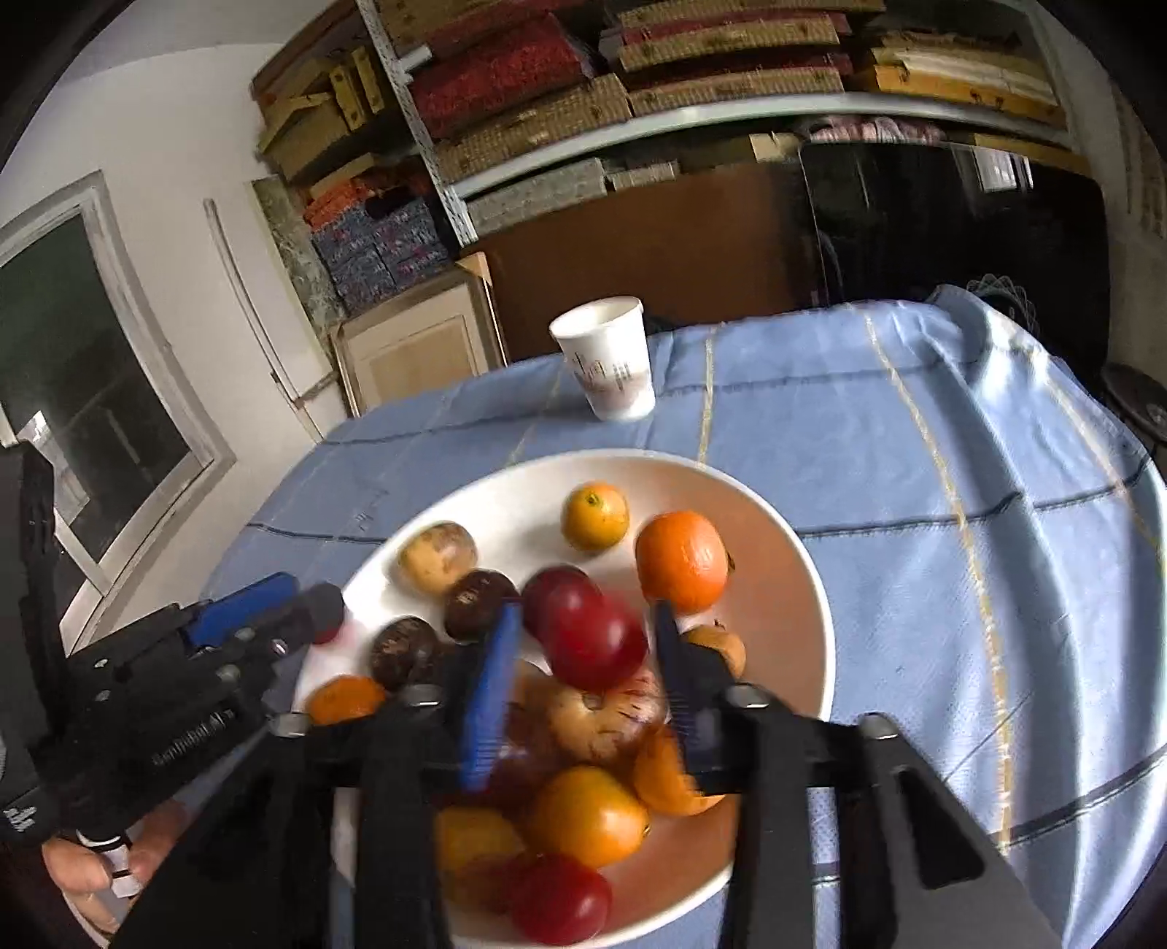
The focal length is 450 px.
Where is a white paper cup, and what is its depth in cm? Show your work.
Location: (610, 358)
Edges: (570, 365), (648, 355)
Apparent size = sqrt((648 - 570)^2 + (365 - 355)^2) = 79 px
Physical size ≈ 6.1 cm
Distance = focal length * physical size / apparent size = 450 * 6.1 / 79 = 34.7 cm
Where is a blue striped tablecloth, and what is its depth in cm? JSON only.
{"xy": [949, 453], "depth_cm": 21.2}
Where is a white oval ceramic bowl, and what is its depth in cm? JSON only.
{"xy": [807, 577], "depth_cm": 15.8}
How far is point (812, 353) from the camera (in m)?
0.341
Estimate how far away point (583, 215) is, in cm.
97.6
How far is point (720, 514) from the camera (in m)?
0.209
